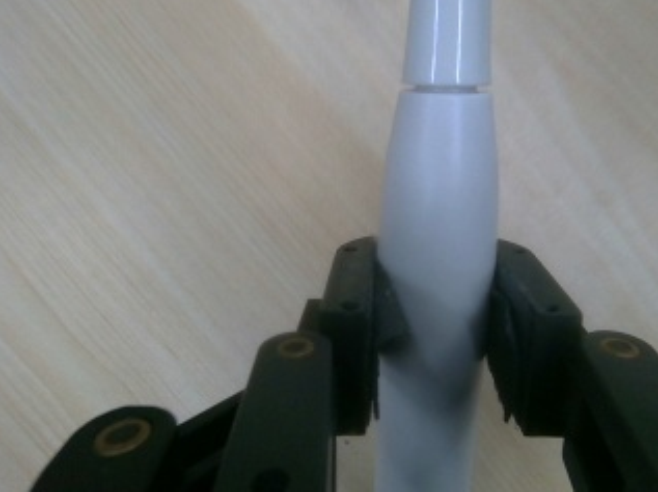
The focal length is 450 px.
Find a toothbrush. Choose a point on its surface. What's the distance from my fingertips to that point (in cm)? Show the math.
Where the fingertips would meet: at (423, 268), depth ~ 11.2 cm
Toothbrush: at (439, 231), depth ~ 8.2 cm
Forward = object depth - fingertip depth = 8.2 - 11.2 = -3.0 cm
Right of the fingertips ~ 0.1 cm
Down from the fingertips ~ -0.9 cm
Straight-line distance = sqrt(forward**2 + right**2 + down**2) = sqrt((-3.0)**2 + 0.1**2 + (-0.9)**2) = 3.1 cm
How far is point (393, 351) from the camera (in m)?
0.092
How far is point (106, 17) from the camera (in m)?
0.148
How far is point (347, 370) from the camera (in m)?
0.074
